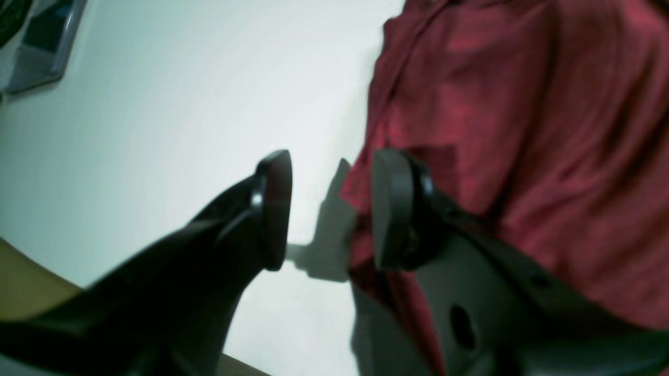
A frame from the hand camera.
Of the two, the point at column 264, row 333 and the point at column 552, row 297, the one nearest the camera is the point at column 552, row 297.
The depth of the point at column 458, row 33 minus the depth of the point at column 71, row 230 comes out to -6.1 inches.
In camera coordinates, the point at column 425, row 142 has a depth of 6.9 inches.
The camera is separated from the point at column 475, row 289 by 2.6 inches.
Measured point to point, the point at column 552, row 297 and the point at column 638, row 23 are 6.8 inches apart.
